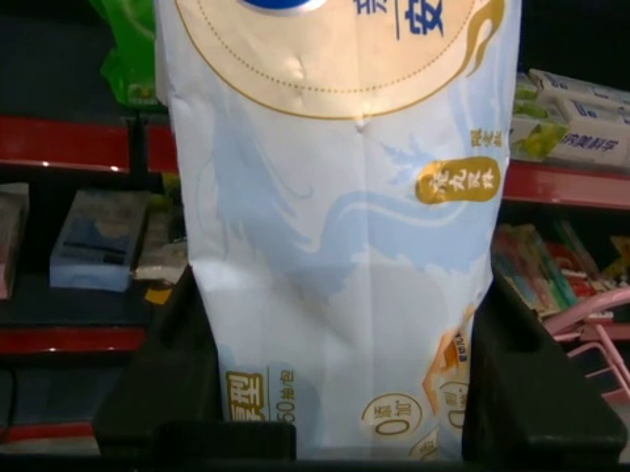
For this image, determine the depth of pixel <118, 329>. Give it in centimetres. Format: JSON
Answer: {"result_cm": 67.1}
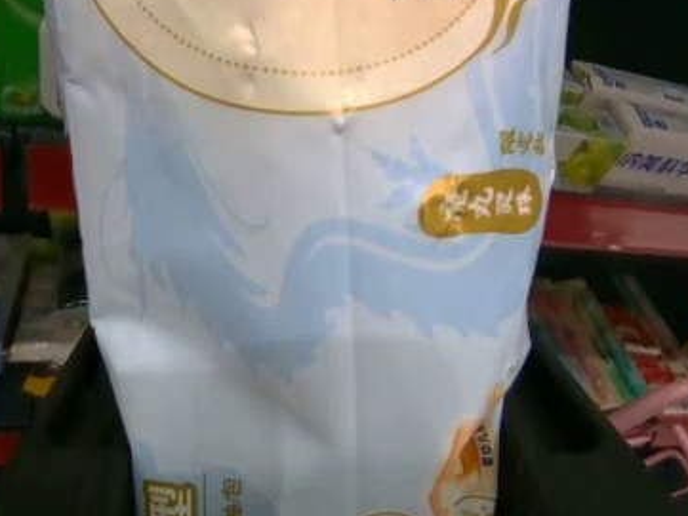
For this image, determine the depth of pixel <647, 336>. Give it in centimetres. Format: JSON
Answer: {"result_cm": 102.8}
